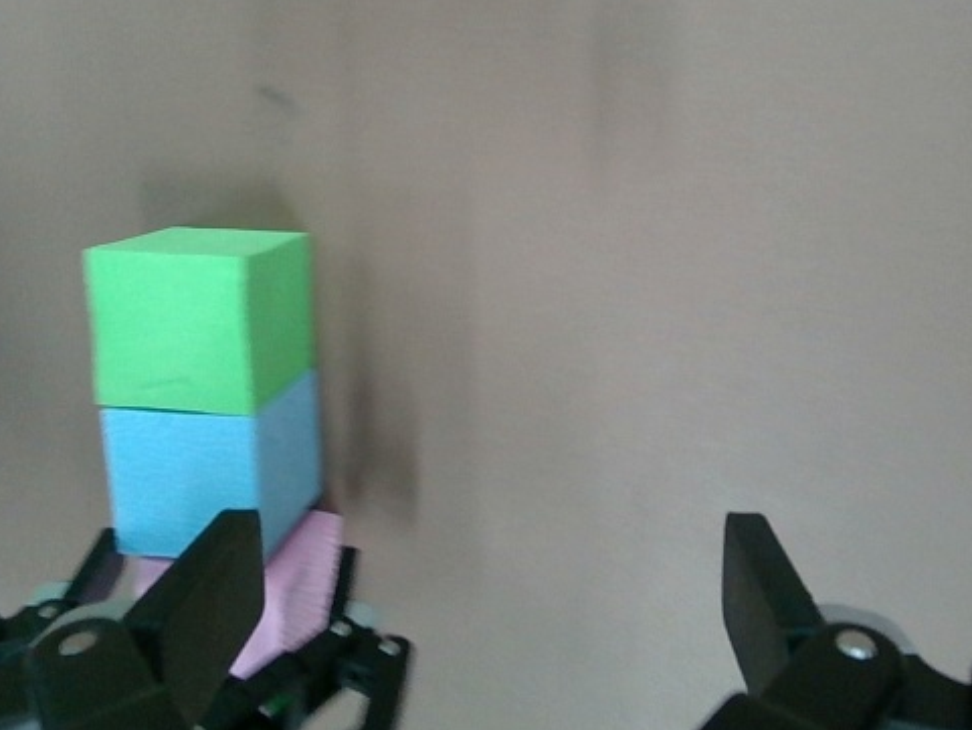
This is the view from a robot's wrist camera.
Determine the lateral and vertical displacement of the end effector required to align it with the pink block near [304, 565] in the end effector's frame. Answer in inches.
left: 3.4 in, down: 3.0 in
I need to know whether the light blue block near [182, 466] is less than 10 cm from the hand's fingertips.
no
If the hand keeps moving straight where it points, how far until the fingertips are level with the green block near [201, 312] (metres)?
0.119 m
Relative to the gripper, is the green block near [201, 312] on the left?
yes
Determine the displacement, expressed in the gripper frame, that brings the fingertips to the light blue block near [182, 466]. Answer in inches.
left: 4.9 in, down: 1.0 in, forward: 5.0 in
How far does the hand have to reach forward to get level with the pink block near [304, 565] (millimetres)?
149 mm
